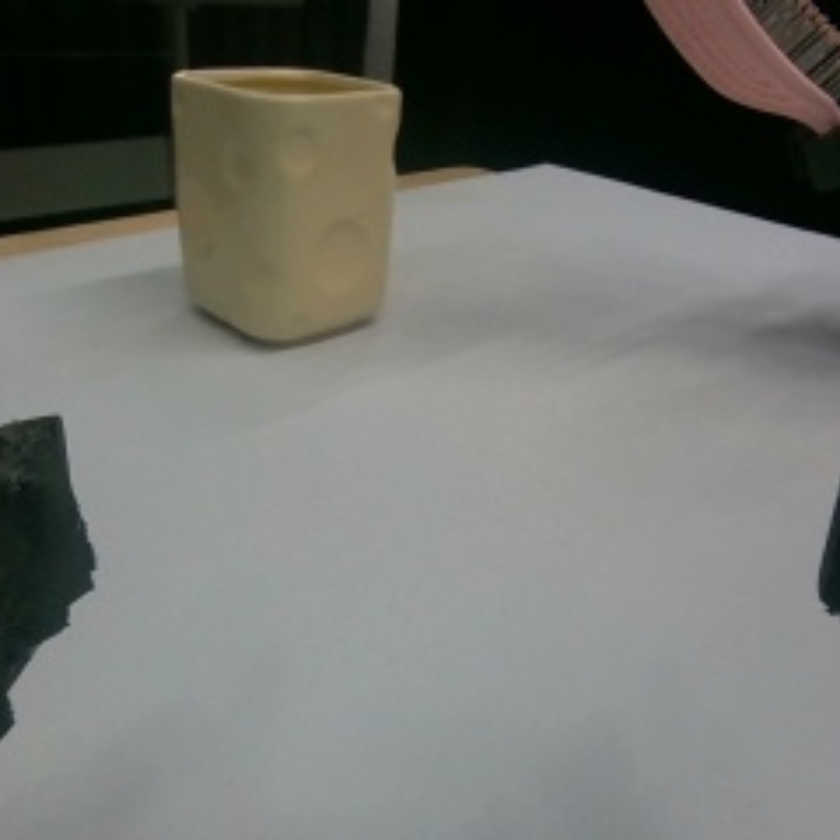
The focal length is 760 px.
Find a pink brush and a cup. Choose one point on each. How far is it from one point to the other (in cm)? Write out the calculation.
Pink brush: pixel (768, 50), depth ≈ 30.6 cm
Cup: pixel (281, 131), depth ≈ 29.9 cm
Difference in the image plane ≈ 19.9 cm
Depth difference = 30.6 - 29.9 = 0.7 cm
Distance = √(difference in the image plane² + depth difference²) = √(19.9² + 0.7²) = 19.9 cm
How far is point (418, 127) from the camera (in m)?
1.569
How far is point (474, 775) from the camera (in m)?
0.174
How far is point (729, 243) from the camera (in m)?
0.554
